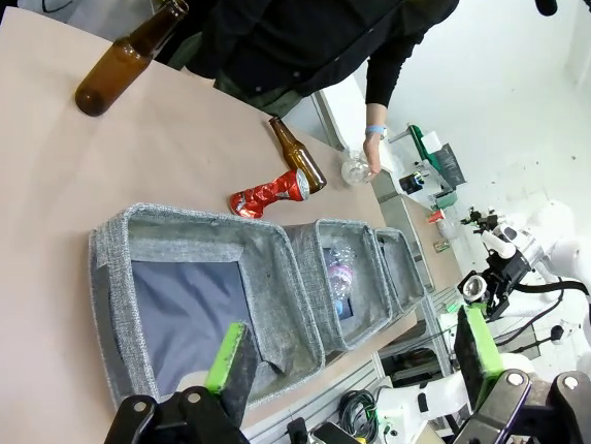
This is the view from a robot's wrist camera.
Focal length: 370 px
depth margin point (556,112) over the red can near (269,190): 218 centimetres.
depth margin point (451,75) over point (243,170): 199 centimetres.
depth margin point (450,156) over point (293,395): 193 centimetres.
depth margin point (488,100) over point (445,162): 56 centimetres.
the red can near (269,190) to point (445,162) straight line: 222 centimetres.
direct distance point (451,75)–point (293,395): 285 centimetres.
